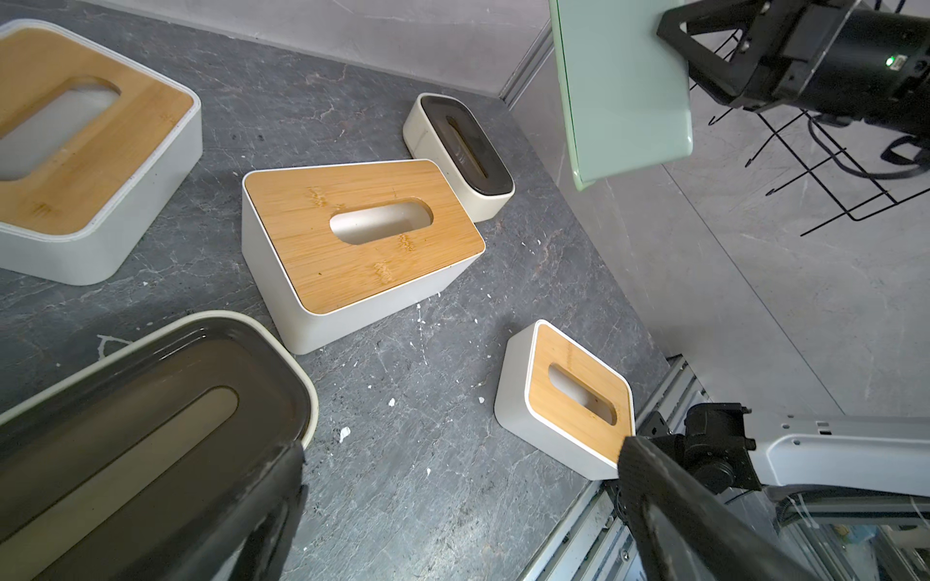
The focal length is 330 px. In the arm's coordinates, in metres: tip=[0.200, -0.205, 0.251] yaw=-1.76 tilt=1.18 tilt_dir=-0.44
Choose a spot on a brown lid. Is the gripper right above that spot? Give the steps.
Brown lid: at (150, 402)
Spot straight below the gripper: (312, 512)
Gap right in the picture ≈ -0.115 m
Gap up in the picture ≈ 0.045 m
Picture right, in the arm's axes = (cos(yaw), sin(yaw)) = (cos(-1.76), sin(-1.76)) = (-0.188, -0.982)
Picture up, in the arm's axes = (-sin(yaw), cos(yaw)) = (0.982, -0.188)
Move = gap right × picture right + gap up × picture up = -0.115 × (-0.188, -0.982) + 0.045 × (0.982, -0.188) = (0.066, 0.104) m
Goal = tip + move = (0.200, -0.205) + (0.066, 0.104) = (0.266, -0.101) m
Length of the move = √(0.066² + 0.104²) = 0.123 m
Lined up (within 0.02 m)? 0.123 ≥ 0.02, so no
